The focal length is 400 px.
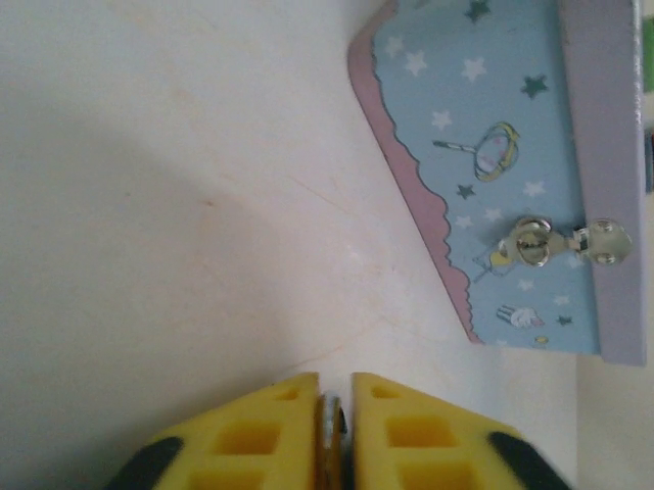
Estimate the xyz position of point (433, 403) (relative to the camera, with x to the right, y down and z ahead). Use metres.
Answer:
(0.020, 0.030, 0.075)

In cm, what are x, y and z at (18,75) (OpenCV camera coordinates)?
(-4.7, -2.6, 6.0)

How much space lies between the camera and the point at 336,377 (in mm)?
121

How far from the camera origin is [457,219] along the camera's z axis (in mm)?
152

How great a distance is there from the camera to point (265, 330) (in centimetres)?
9.8

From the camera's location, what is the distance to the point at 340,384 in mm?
122

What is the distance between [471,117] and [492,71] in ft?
0.05

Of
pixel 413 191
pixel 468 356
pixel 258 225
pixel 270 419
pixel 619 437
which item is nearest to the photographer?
pixel 270 419

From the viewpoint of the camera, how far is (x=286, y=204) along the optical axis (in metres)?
0.11

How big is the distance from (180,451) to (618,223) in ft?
0.44

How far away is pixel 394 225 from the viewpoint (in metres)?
0.15

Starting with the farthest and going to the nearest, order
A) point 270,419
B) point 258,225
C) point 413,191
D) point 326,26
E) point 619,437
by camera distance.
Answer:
point 619,437 > point 413,191 > point 326,26 > point 258,225 > point 270,419

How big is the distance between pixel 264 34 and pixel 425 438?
0.327 feet

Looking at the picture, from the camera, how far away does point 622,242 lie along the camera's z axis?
12.7 centimetres

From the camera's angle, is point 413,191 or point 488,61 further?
point 413,191

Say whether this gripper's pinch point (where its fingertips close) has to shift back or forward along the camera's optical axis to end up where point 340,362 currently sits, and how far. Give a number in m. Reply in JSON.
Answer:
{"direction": "forward", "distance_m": 0.029}

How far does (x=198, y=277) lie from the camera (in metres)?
0.08

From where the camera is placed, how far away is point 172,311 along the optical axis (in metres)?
0.08

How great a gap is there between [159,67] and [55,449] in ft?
0.23

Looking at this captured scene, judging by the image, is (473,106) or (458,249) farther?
(458,249)

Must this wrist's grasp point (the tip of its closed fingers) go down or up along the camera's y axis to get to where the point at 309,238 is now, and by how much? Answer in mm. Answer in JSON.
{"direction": "up", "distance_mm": 37}

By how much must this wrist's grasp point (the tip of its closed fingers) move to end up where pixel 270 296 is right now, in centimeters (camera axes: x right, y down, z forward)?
(-1.6, -2.2, 0.7)

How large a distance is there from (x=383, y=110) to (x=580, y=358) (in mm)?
681

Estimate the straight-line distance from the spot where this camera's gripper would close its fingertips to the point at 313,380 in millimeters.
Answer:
10

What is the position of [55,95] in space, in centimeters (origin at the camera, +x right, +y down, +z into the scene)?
(-4.4, -2.4, 6.4)

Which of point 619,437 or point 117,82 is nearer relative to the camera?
point 117,82

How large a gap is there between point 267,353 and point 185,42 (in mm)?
72
